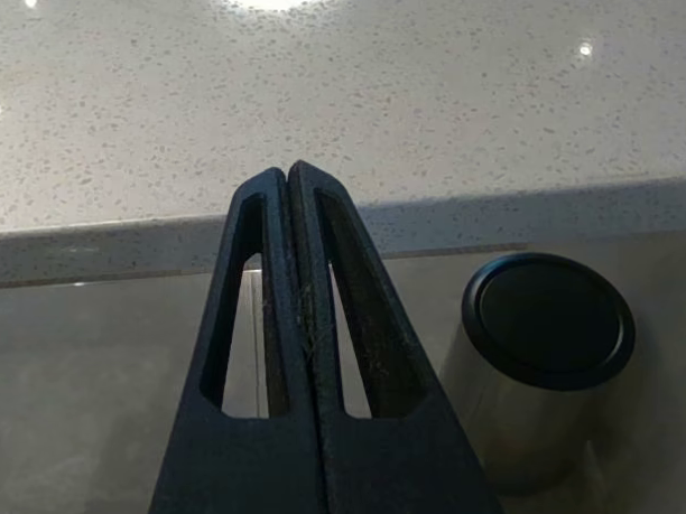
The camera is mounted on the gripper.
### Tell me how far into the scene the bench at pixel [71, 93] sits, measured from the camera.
I'd say 386mm.

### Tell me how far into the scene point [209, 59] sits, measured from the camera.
I'd say 405mm.

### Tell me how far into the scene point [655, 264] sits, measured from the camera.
I'd say 942mm.

